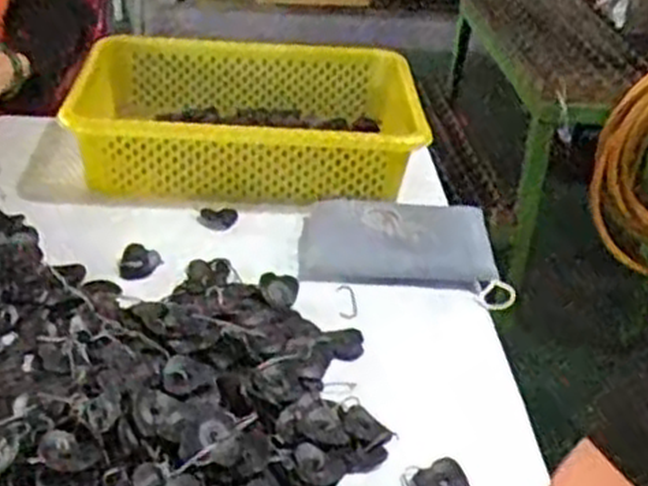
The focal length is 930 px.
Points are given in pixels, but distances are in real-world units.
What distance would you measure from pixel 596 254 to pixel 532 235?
11.2cm

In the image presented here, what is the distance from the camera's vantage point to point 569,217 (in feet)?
5.296

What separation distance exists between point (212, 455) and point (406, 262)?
33.2 centimetres

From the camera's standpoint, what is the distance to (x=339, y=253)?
846 mm

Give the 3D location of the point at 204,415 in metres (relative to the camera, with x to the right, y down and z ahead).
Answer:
(-0.079, 0.114, 0.614)

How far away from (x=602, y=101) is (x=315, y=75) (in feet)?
2.484

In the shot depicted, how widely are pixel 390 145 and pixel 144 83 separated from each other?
35.0 centimetres

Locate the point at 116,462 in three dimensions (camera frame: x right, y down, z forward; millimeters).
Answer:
(-126, 133, 568)

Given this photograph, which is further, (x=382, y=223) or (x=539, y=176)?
(x=539, y=176)

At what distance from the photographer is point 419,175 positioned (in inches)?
37.47

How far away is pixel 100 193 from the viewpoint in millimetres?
932

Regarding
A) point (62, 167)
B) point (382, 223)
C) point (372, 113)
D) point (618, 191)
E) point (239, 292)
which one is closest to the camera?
point (239, 292)

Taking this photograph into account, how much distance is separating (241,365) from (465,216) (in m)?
0.308

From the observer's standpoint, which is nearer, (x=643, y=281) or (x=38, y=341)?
(x=38, y=341)

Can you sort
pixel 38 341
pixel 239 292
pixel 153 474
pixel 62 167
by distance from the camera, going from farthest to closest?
1. pixel 62 167
2. pixel 239 292
3. pixel 38 341
4. pixel 153 474

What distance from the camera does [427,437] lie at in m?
0.656

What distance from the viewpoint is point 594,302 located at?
1.598m

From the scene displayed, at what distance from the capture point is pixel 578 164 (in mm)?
1652

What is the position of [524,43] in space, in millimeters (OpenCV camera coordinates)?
(384, -385, 1792)

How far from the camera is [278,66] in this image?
3.673 feet

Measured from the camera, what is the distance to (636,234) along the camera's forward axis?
1.611 m

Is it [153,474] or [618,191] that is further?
[618,191]

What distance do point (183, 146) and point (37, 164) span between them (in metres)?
0.197
